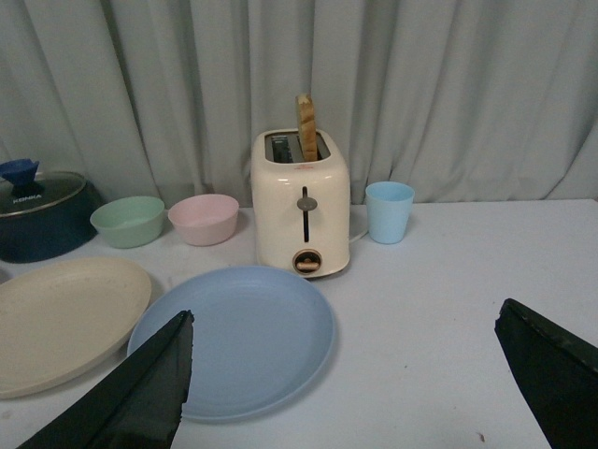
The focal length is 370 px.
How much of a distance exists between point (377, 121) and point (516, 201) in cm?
34.2

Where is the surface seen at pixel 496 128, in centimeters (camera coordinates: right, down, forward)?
(33.5, -17.0, 62.7)

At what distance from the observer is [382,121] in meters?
0.602

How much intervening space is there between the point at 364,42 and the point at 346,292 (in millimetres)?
367

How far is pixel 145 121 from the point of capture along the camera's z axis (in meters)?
0.618

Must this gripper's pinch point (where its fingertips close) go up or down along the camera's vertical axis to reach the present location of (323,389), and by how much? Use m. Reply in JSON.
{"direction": "down", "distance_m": 0.140}

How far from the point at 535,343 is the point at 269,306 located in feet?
1.353

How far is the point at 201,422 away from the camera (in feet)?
1.134

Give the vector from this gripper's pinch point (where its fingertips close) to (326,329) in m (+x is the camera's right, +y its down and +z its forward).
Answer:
(0.023, 0.091, 0.321)

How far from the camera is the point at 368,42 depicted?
21.78 inches

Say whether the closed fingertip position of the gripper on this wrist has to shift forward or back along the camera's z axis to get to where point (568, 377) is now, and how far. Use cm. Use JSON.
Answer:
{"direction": "back", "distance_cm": 2.4}

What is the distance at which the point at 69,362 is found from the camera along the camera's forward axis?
406 millimetres

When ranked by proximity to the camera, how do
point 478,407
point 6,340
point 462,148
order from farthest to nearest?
point 462,148 > point 6,340 > point 478,407

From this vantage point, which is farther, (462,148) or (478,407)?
(462,148)

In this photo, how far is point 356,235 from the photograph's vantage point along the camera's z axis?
0.628 meters

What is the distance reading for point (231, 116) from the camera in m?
0.601

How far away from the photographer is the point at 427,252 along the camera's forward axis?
23.08 inches

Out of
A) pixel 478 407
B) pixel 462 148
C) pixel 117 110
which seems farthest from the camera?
pixel 462 148

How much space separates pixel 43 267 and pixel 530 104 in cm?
79.2

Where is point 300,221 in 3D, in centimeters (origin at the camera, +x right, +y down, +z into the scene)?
(0.1, -1.0, 47.1)

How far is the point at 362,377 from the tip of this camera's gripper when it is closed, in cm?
32.3

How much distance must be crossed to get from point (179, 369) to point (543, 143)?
743 mm

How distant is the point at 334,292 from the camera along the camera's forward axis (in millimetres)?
507

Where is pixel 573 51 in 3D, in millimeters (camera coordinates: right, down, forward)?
(418, -270, 563)

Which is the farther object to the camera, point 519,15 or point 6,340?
point 519,15

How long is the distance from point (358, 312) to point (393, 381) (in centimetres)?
10.4

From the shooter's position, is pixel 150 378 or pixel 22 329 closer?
pixel 150 378
